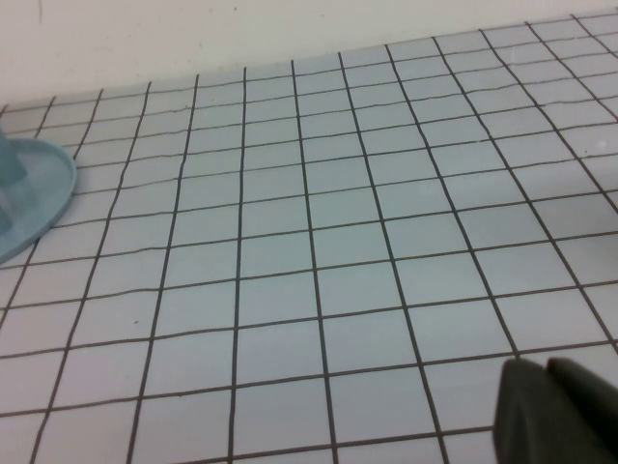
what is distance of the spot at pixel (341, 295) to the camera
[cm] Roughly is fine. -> 31 centimetres
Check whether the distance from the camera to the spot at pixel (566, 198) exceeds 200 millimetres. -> Yes
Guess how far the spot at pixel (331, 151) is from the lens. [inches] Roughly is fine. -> 16 inches
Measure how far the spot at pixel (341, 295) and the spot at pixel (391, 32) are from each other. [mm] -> 316 millimetres
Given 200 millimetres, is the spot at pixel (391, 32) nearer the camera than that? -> No
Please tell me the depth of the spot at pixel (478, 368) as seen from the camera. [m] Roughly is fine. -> 0.27 metres
